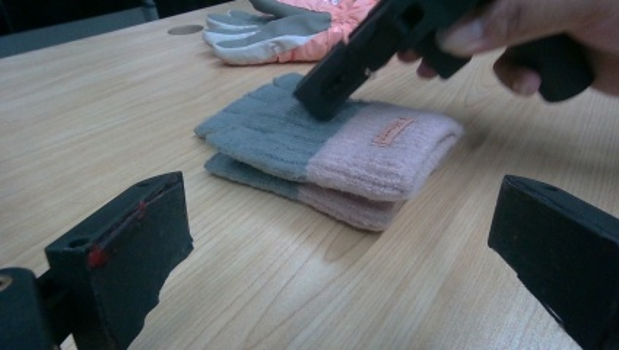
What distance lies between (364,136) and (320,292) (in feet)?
0.270

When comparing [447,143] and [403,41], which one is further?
[447,143]

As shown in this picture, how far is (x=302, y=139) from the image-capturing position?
0.591ft

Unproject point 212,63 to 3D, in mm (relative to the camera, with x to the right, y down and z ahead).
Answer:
(-106, -123, 346)

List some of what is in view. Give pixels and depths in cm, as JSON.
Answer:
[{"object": "cuff", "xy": [332, 158], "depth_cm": 16.0}]

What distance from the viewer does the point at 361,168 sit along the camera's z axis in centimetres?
15.2

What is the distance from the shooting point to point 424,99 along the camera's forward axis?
0.268 m

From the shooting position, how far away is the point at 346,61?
165 millimetres

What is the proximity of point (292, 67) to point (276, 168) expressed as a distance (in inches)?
7.59

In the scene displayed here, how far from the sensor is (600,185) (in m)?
0.182

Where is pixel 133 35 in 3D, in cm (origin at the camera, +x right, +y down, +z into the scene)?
(-24.2, -19.3, 43.3)

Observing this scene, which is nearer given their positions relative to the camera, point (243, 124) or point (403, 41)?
point (403, 41)

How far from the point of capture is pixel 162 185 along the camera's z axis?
0.263ft

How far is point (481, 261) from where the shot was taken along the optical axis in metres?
0.146

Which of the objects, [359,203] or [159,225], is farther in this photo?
[359,203]

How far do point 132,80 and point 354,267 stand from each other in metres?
0.295

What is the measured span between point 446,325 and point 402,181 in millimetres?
61

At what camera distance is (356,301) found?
133mm
